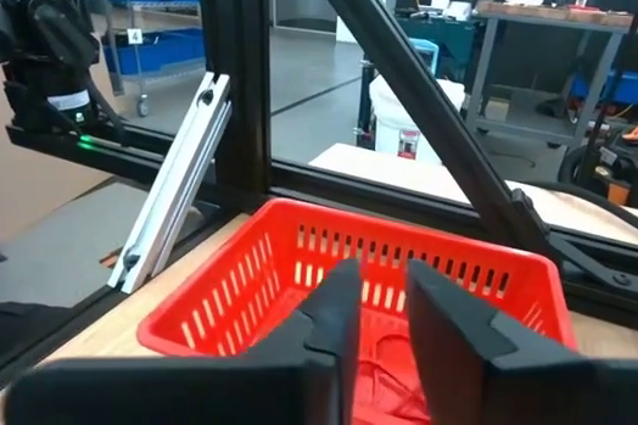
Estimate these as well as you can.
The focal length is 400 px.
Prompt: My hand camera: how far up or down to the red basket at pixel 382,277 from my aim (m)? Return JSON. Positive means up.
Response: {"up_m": -0.058}

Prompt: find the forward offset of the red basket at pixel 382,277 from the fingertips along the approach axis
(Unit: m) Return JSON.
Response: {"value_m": 0.098}

